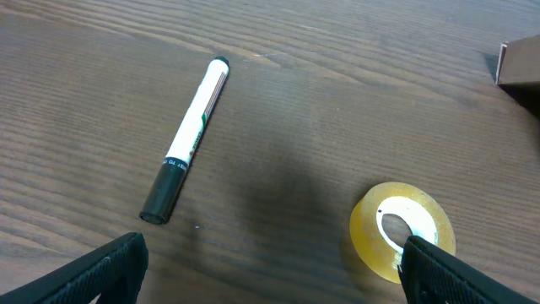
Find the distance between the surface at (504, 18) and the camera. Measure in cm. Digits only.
33.1
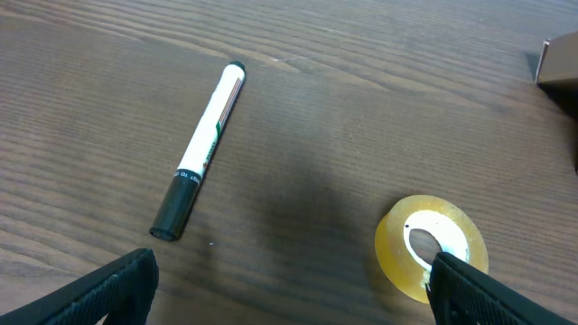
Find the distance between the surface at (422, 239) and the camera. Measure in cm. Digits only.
17.3
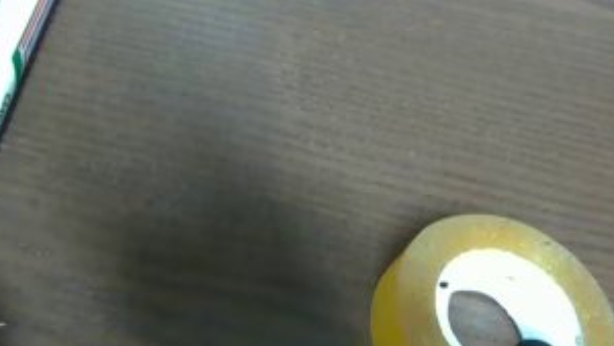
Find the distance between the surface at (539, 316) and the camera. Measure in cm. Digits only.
18.1
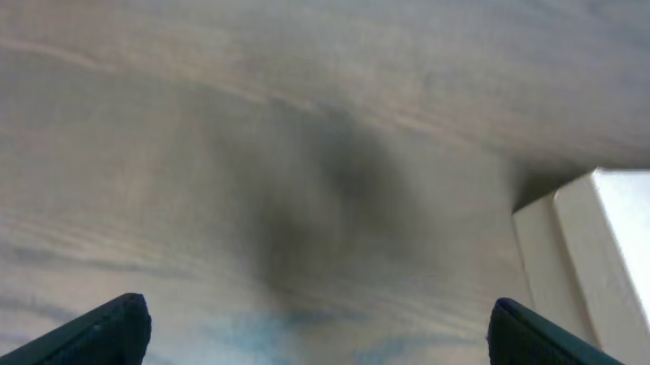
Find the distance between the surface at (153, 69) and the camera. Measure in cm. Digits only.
37.9
